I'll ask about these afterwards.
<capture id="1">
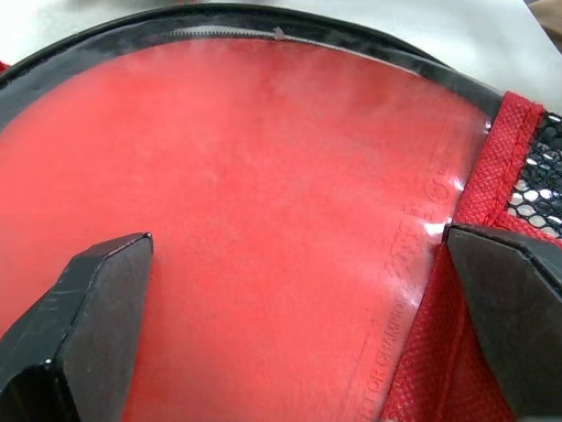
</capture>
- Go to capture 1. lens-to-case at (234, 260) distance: 10.8 cm
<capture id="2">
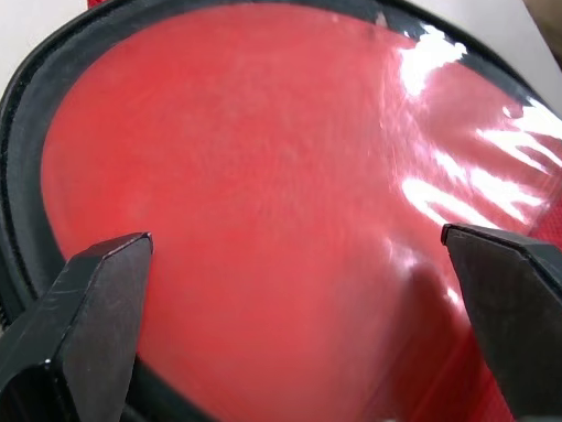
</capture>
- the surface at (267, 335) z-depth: 10.4 cm
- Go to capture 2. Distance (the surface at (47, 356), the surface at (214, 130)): 8.3 cm
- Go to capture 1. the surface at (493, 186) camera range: 11.9 cm
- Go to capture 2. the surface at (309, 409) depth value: 9.4 cm
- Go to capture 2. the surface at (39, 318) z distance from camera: 6.3 cm
